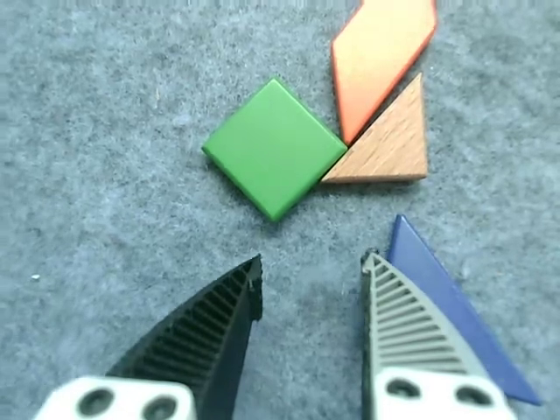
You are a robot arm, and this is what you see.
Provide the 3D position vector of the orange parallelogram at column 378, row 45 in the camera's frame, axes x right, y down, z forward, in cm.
[3.2, -5.4, 13.1]

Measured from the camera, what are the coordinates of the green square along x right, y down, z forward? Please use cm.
[-0.2, -2.0, 12.9]

